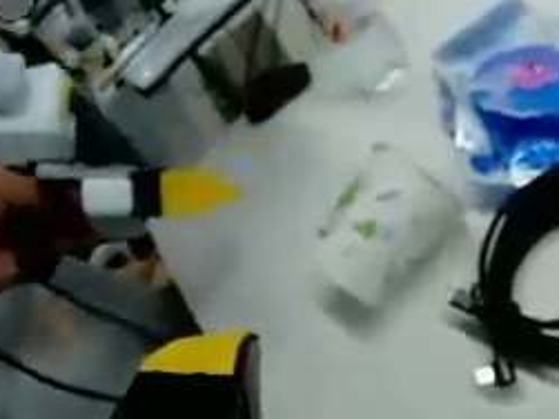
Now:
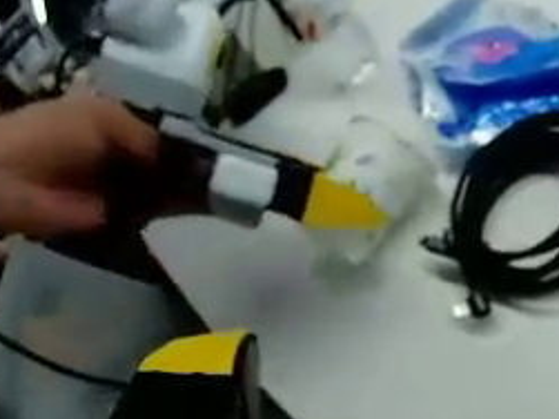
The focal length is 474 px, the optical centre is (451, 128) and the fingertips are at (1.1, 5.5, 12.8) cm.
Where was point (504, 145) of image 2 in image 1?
[542, 190]
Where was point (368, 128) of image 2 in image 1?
[392, 159]
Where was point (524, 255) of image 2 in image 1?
[558, 324]
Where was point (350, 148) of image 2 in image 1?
[371, 180]
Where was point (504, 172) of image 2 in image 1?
[540, 220]
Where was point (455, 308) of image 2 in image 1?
[478, 372]
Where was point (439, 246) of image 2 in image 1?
[465, 302]
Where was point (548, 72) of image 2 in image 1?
out of view
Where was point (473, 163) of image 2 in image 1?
[507, 207]
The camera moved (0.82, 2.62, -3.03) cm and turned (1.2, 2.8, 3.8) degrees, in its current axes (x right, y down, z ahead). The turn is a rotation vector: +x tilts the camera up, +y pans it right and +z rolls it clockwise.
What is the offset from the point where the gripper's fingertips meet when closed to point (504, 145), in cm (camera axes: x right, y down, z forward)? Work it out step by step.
In image 1: (542, 190)
Lens distortion: small
With the camera's turn undone = (542, 190) rotated by (-1.2, -2.8, -3.8) degrees = (523, 194)
Shift in y = 194 − 145 = 49 px
Pixels from centre = 194 − 128 = 66 px
Depth = (focal length × move down − pixels from centre × move ahead) ÷ shift = (474 × 2.62 − 66 × (-3.03)) ÷ 49 = (1241.88 − (-199.98)) ÷ 49 = 1441.86 ÷ 49 = 29.4 cm
Right of the camera = (x − centre x) × depth ÷ focal length = (504 − 451) × 29.4 ÷ 474 = 3.3 cm
Down from the camera = (y − centre y) × depth ÷ focal length = (145 − 128) × 29.4 ÷ 474 = 1.1 cm
From the fingertips = (right, down, depth) − fingertips = (3.3, 1.1, 29.4) − (1.1, 5.5, 12.8) = (2.2, -4.4, 16.6) cm
Between the fingers? no
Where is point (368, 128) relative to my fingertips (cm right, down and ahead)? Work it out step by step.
In image 1: (392, 159)
Lens distortion: small
With the camera's turn undone = (392, 159) rotated by (-1.2, -2.8, -3.8) degrees = (371, 174)
Shift in y = 174 − 128 = 46 px
Pixels from centre = 174 − 128 = 46 px
Depth = (focal length × move down − pixels from centre × move ahead) ÷ shift = (474 × 2.62 − 46 × (-3.03)) ÷ 46 = (1241.88 − (-139.38)) ÷ 46 = 1381.26 ÷ 46 = 30.0 cm
Right of the camera = (x − centre x) × depth ÷ focal length = (368 − 451) × 30.0 ÷ 474 = -5.3 cm
Down from the camera = (y − centre y) × depth ÷ focal length = (128 − 128) × 30.0 ÷ 474 = 0.0 cm
From the fingertips = (right, down, depth) − fingertips = (-5.3, 0.0, 30.0) − (1.1, 5.5, 12.8) = (-6.4, -5.5, 17.2) cm
Between the fingers? no
